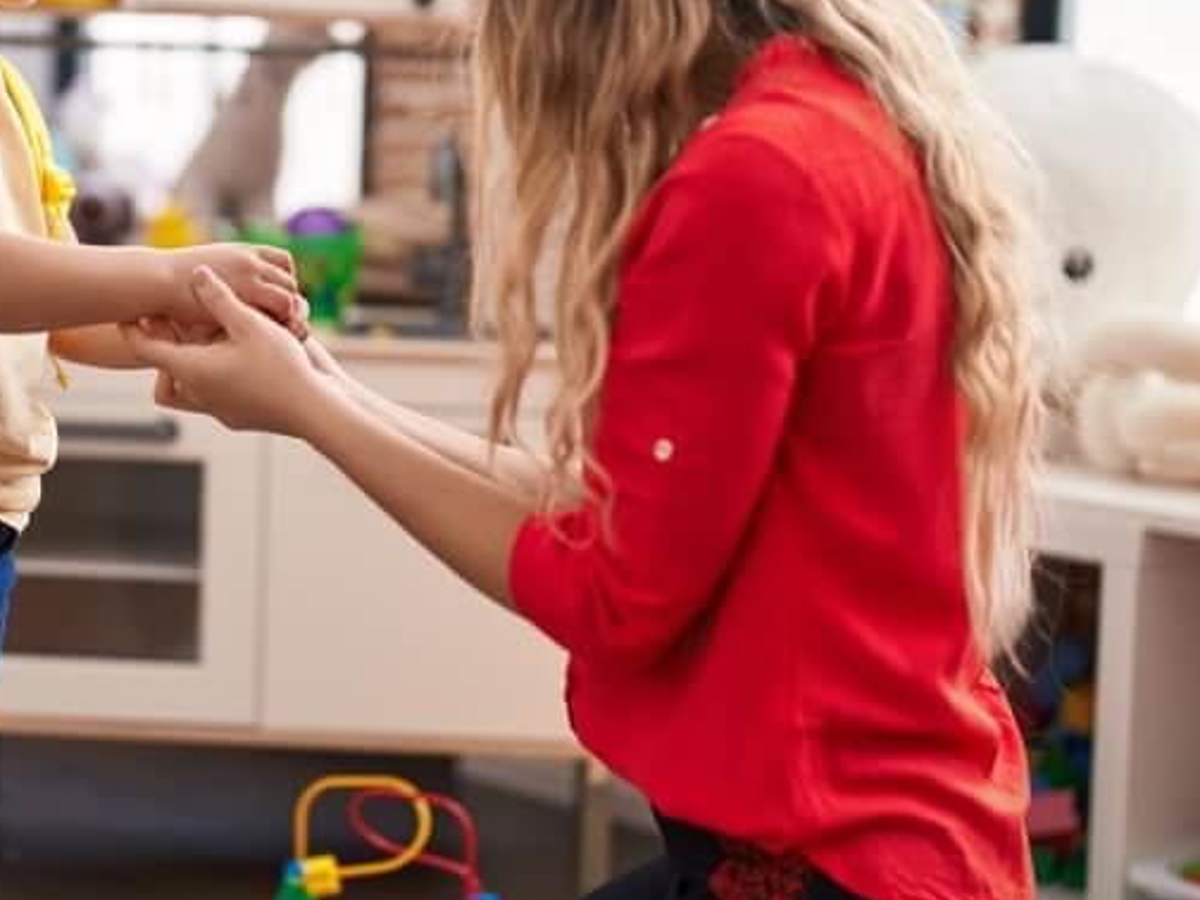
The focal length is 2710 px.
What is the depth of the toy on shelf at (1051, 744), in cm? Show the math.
Endpoints: (1055, 560), (1047, 886)
Actual size: about 37.5 cm
Size in pixels = sqrt((1055 - 1047)^2 + (886 - 560)^2) = 326 px
Distance from the camera = focal length * actual size / size in pixels = 2710 * 37.5 / 326 = 311.7 cm
